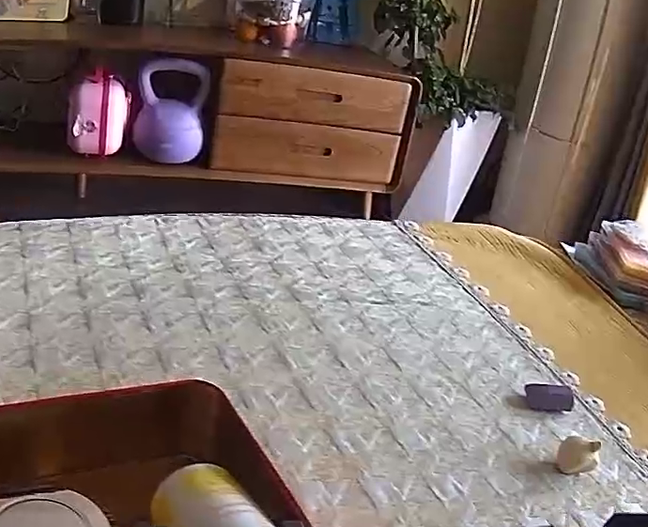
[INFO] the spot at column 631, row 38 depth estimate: 179 cm
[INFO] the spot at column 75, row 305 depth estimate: 50 cm
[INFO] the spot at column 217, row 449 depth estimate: 35 cm
